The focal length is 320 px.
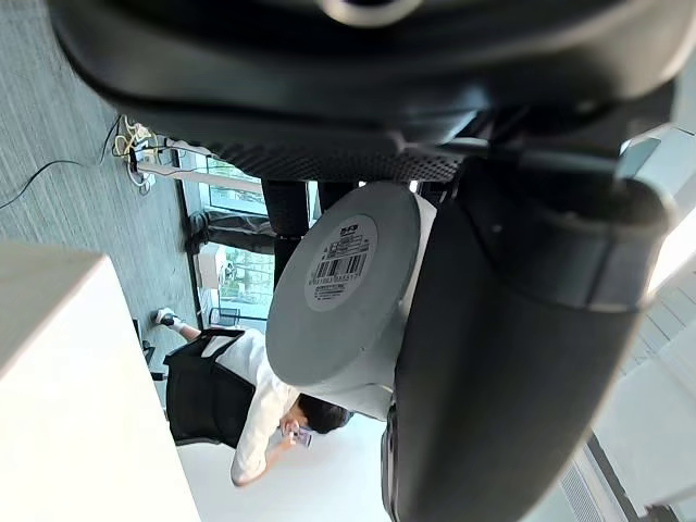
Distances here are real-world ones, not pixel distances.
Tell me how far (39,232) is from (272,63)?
154.4 centimetres

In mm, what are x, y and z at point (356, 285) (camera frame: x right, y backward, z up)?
(-2, -86, -2)

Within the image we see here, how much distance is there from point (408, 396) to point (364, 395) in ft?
0.066

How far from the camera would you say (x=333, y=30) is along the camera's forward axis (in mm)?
39

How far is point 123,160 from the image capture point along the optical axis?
1.555m

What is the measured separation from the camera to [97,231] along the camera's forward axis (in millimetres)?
1433

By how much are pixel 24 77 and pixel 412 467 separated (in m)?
1.499

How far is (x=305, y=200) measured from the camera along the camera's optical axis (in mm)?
134

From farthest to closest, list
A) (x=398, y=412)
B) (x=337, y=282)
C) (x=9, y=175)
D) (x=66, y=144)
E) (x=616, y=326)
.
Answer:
(x=66, y=144) > (x=9, y=175) > (x=337, y=282) > (x=398, y=412) > (x=616, y=326)

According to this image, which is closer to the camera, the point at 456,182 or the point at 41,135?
the point at 456,182

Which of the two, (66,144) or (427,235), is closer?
(427,235)

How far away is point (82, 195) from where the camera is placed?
4.278 ft

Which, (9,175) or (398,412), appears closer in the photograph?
(398,412)

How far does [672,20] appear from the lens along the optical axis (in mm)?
39

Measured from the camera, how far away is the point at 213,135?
2.12 inches

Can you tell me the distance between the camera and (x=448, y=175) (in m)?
0.099

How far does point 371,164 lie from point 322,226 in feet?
0.102

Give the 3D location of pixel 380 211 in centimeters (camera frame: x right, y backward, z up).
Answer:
(0.5, -9.3, 1.9)

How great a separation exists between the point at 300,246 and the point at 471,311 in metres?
0.082

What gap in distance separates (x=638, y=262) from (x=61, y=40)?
8.3 cm

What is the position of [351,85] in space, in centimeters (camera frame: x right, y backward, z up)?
(-0.2, -4.3, 2.5)

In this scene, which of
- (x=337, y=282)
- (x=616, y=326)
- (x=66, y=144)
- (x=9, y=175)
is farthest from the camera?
(x=66, y=144)

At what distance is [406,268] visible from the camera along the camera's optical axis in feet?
0.243
